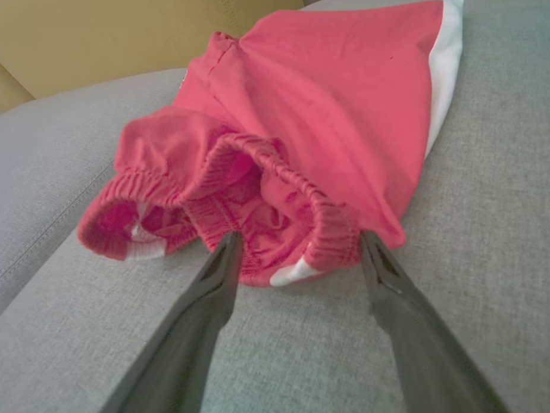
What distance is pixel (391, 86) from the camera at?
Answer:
18.1 centimetres
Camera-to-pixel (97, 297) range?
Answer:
17.6 centimetres
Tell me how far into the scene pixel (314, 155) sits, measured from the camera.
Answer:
15.2 centimetres
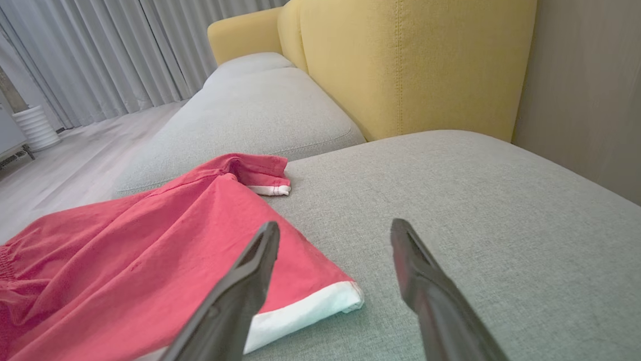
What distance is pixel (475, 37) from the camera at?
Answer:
49.5 centimetres
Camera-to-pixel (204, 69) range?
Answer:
325.0 centimetres
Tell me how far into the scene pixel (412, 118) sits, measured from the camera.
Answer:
55.9 centimetres
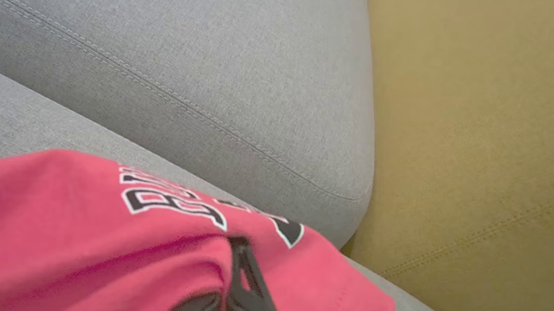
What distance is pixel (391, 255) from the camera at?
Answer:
45.5 centimetres
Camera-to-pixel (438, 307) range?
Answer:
44.4 centimetres
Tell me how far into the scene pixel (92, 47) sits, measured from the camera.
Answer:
32.6 centimetres
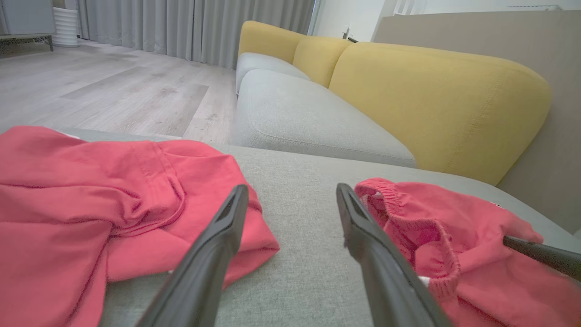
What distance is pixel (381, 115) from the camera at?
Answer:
98.2 centimetres
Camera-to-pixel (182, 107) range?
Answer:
145.2 centimetres
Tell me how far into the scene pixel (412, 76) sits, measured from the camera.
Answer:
84.0 centimetres
